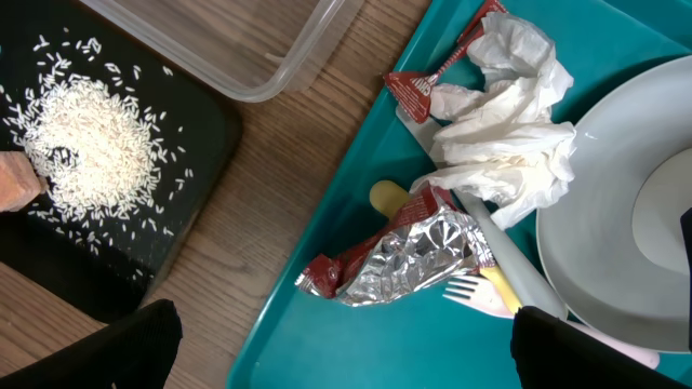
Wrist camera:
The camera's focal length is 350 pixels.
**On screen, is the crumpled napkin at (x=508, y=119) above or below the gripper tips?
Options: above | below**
above

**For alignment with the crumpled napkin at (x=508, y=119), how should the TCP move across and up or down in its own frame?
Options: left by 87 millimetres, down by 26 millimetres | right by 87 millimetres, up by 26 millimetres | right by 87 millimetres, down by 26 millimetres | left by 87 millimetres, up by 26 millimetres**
right by 87 millimetres, up by 26 millimetres

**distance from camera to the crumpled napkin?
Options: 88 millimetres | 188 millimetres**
188 millimetres

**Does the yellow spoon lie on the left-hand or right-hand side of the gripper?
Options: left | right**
right

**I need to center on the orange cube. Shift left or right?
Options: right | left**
left

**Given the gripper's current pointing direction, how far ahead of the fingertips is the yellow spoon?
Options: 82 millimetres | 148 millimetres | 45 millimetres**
148 millimetres

